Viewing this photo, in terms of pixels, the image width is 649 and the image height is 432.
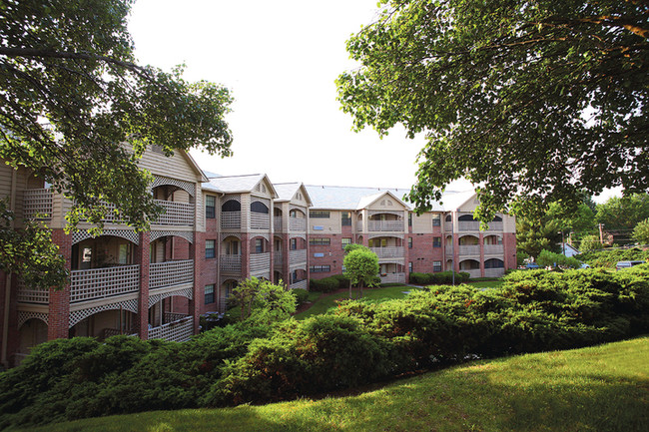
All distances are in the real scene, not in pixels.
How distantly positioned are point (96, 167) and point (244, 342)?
568 centimetres

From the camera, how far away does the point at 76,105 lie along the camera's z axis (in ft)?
21.7

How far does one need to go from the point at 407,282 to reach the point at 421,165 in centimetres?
3131

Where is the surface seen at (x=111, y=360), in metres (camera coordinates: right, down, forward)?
(-5.45, 3.70, 8.07)

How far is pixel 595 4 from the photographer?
18.7ft

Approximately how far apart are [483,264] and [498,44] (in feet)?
124

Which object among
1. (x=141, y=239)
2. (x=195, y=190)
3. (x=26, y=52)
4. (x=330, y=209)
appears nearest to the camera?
(x=26, y=52)

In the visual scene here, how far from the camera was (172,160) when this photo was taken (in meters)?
15.7

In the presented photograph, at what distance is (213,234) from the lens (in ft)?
69.9

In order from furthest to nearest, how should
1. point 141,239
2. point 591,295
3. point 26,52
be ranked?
1. point 141,239
2. point 591,295
3. point 26,52

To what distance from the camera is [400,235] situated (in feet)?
120

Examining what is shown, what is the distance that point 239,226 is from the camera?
21.5m

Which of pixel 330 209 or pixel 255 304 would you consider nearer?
pixel 255 304

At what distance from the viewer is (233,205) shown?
2188cm

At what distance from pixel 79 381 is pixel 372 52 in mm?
10526

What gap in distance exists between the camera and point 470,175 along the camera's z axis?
27.9 ft

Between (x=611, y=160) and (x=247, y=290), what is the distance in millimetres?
15939

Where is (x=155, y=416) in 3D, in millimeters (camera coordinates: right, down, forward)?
(-3339, 3960, 6230)

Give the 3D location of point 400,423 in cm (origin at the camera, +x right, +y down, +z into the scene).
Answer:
(130, 352, 536)

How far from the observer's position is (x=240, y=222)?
70.7ft

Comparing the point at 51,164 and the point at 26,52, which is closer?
the point at 26,52

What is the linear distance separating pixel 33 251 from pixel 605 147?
13.4 m
